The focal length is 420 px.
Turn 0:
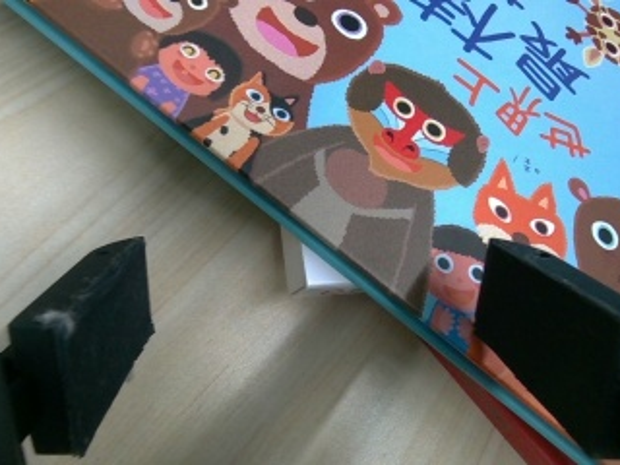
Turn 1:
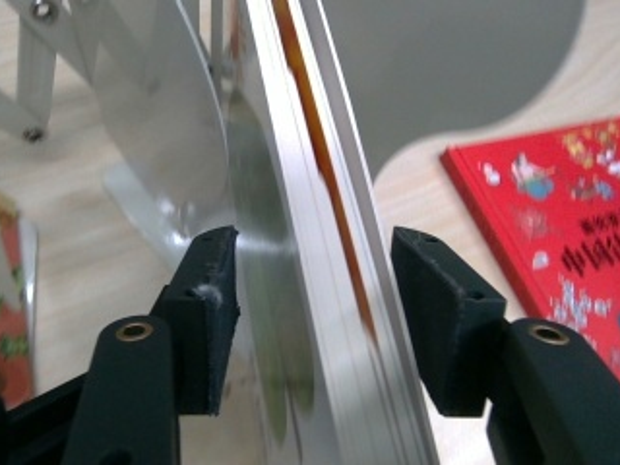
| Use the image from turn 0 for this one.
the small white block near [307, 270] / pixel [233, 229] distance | 0.032 meters |
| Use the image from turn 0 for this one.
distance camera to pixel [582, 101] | 0.156 meters |
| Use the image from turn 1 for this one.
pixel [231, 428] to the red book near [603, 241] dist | 0.242 meters |
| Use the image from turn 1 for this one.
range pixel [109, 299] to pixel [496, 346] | 0.175 meters |
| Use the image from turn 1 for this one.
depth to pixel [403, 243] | 0.095 meters |
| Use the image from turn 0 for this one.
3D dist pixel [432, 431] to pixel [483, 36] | 0.132 meters |
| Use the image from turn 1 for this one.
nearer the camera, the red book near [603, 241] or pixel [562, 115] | the red book near [603, 241] |
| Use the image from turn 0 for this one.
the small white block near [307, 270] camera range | 0.114 meters |
